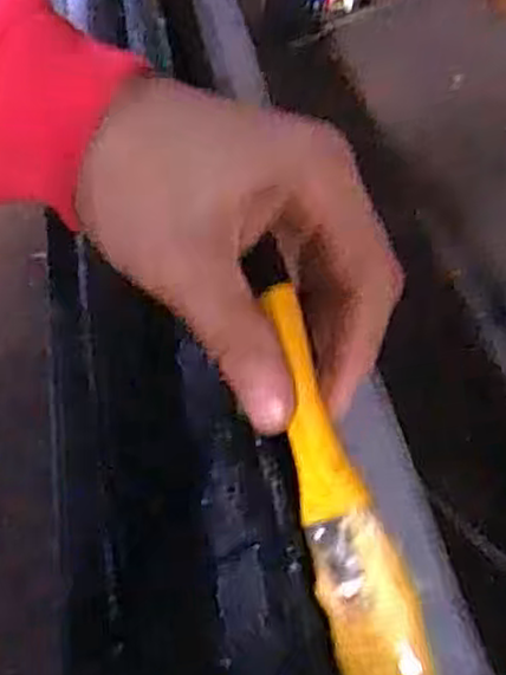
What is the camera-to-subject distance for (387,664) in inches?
10.00

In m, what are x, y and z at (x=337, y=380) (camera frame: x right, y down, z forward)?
(0.025, 0.012, 0.259)

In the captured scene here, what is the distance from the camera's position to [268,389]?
0.856 ft

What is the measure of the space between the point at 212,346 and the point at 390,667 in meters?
0.10

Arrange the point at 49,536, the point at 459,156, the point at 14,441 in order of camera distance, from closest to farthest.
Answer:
the point at 49,536, the point at 14,441, the point at 459,156

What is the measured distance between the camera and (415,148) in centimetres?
121.7

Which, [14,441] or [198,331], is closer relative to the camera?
[198,331]

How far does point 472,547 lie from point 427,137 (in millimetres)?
670

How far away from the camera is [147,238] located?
0.26m

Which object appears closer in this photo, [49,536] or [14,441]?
[49,536]

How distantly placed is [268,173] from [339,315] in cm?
4.6

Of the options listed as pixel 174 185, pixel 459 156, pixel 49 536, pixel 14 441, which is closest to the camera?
pixel 174 185

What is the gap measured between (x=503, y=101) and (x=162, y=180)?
1.11 metres

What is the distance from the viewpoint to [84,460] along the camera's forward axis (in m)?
0.74

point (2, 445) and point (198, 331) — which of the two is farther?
point (2, 445)

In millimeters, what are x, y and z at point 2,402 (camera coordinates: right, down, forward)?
(-245, 64, 839)

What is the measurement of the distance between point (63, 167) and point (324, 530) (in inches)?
5.57

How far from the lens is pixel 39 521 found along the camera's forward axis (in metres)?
0.74

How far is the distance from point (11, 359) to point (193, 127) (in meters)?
0.66

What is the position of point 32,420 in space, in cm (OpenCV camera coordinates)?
(-21.2, 7.9, 82.6)

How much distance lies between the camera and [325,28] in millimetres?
1407

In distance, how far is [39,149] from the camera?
274 mm

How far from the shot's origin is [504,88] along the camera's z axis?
1.26 meters
